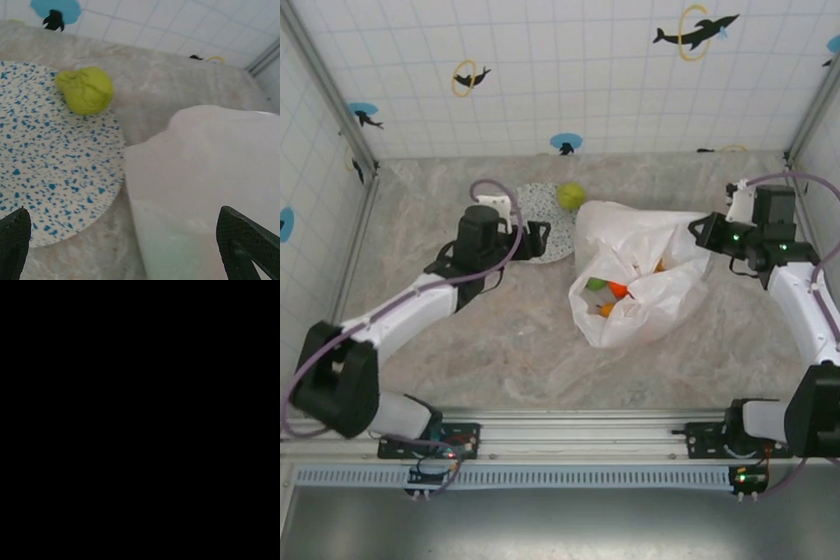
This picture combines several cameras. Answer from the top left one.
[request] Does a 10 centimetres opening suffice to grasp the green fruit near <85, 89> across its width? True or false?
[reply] True
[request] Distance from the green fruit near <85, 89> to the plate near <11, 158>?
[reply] Approximately 12.2 centimetres
